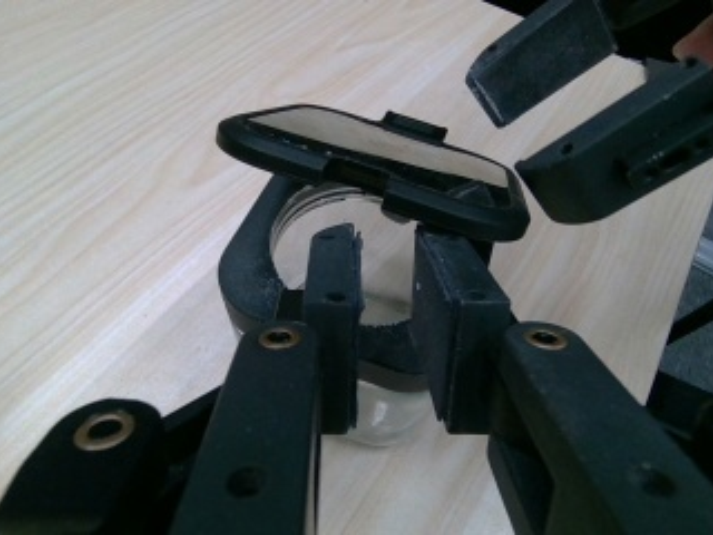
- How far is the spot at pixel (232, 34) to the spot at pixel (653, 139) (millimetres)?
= 319
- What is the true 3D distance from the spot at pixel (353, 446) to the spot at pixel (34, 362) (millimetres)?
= 137
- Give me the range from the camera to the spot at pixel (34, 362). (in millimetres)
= 199
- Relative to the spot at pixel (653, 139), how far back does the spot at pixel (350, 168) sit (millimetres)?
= 29
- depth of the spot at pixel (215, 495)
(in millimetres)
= 49
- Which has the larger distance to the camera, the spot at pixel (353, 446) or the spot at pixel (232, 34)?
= spot at pixel (232, 34)
